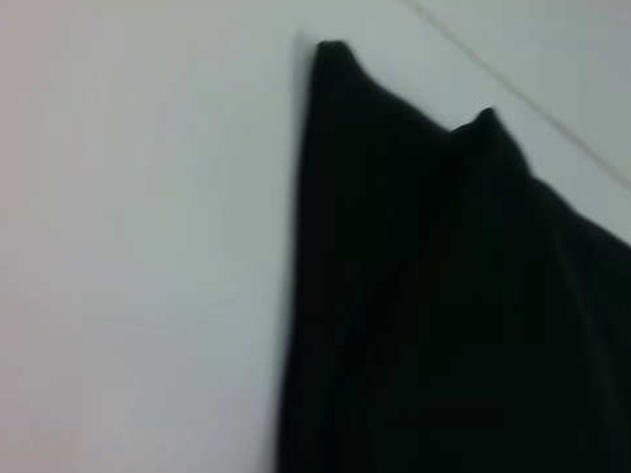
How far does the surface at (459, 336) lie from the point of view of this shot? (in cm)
~27.2 centimeters.
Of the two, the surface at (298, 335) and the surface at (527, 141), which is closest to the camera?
The surface at (298, 335).
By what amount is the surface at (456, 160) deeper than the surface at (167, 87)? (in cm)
~7.7 centimeters.
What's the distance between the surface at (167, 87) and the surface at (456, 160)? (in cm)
~12.7 centimeters.
